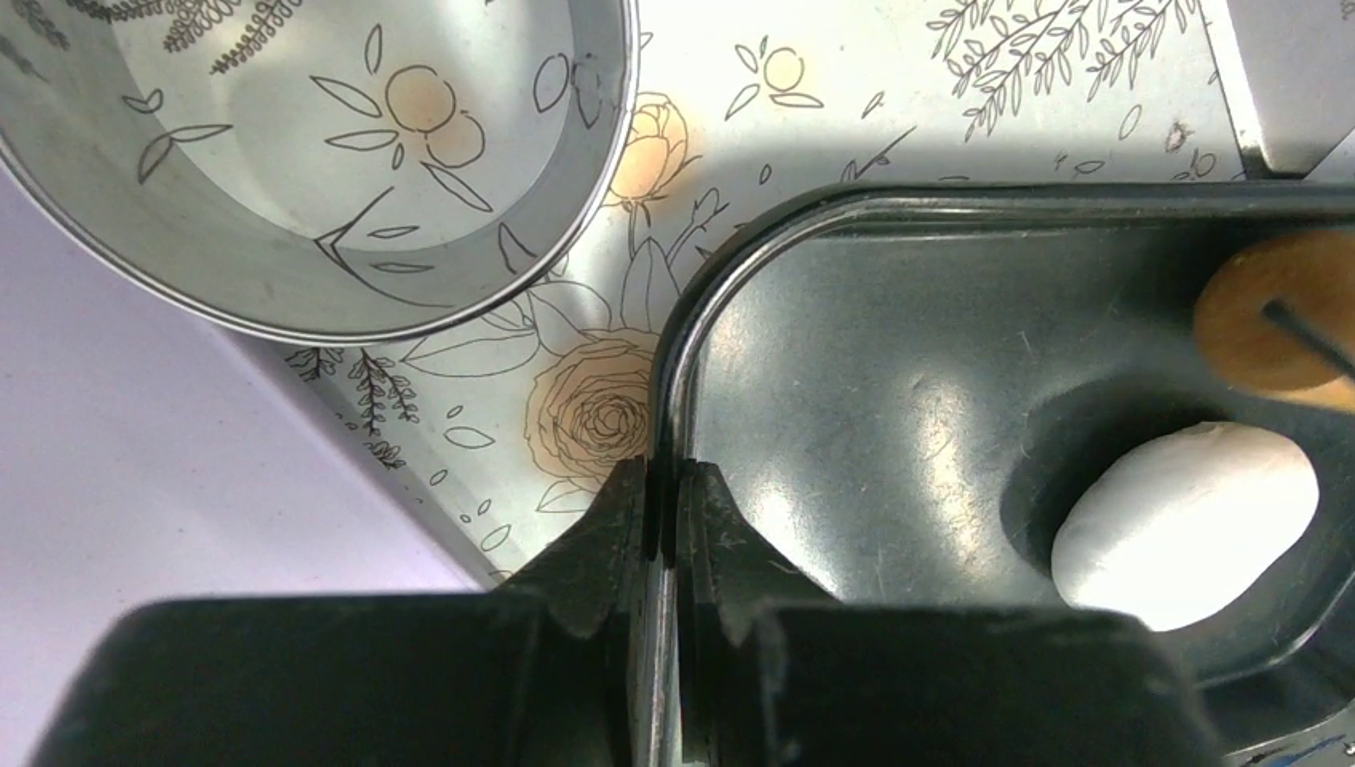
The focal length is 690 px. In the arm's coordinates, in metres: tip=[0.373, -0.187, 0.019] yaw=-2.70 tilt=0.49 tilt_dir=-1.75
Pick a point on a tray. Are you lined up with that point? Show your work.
Tray: pixel (929, 352)
Spot straight below the gripper: (660, 457)
Offset right in the picture ≈ 0.066 m
Offset up in the picture ≈ 0.018 m
Picture right, in the arm's axes = (cos(yaw), sin(yaw)) = (cos(-2.70), sin(-2.70)) = (-0.904, -0.427)
Picture up, in the arm's axes = (-sin(yaw), cos(yaw)) = (0.427, -0.904)
Move = offset right × picture right + offset up × picture up = 0.066 × (-0.904, -0.427) + 0.018 × (0.427, -0.904) = (-0.052, -0.044) m
Goal = tip + move = (0.373, -0.187) + (-0.052, -0.044) = (0.321, -0.231) m
Length of the move = √((-0.052)² + (-0.044)²) = 0.068 m
Lined up (within 0.02 m)? 0.068 ≥ 0.02, so no
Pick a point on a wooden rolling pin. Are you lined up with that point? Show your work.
Wooden rolling pin: pixel (1277, 299)
Spot straight below the gripper: (660, 457)
Offset right in the picture ≈ 0.148 m
Offset up in the picture ≈ 0.031 m
Picture right, in the arm's axes = (cos(yaw), sin(yaw)) = (cos(-2.70), sin(-2.70)) = (-0.904, -0.427)
Picture up, in the arm's axes = (-sin(yaw), cos(yaw)) = (0.427, -0.904)
Move = offset right × picture right + offset up × picture up = 0.148 × (-0.904, -0.427) + 0.031 × (0.427, -0.904) = (-0.121, -0.091) m
Goal = tip + move = (0.373, -0.187) + (-0.121, -0.091) = (0.252, -0.278) m
Length of the move = √((-0.121)² + (-0.091)²) = 0.151 m
Lined up (within 0.02 m)? 0.151 ≥ 0.02, so no
